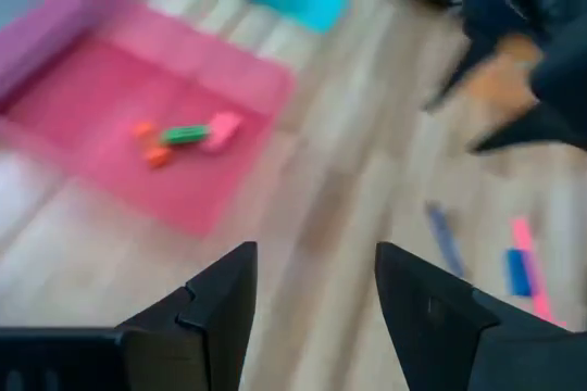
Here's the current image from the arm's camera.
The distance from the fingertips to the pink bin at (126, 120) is 34.1 cm.
